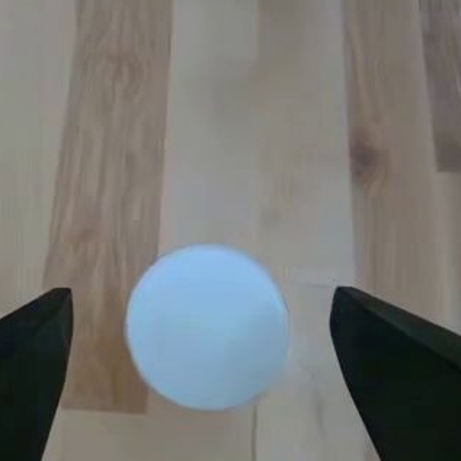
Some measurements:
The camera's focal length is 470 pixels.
Query: Would a 9 centimetres slot accommodate the white cap widthwise? Yes or no?
Result: yes
Query: What's the range from the camera to the white cap? Round it. Spell it out.
Result: thirteen centimetres
